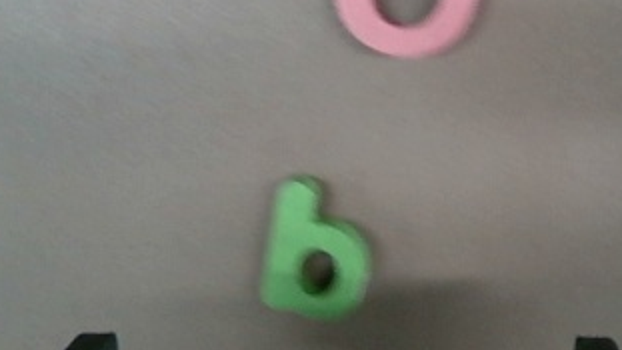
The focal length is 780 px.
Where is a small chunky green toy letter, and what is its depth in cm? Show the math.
Position in the image: (319, 257)
Endpoints: (269, 240), (368, 257)
Apparent size = √((368 − 269)² + (257 − 240)²) = 100 px
True size ≈ 2.5 cm
Depth = focal length × true size ÷ apparent size = 780 × 2.5 ÷ 100 = 19.5 cm
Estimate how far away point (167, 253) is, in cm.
20.1
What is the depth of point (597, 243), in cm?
19.0
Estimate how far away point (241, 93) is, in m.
0.195
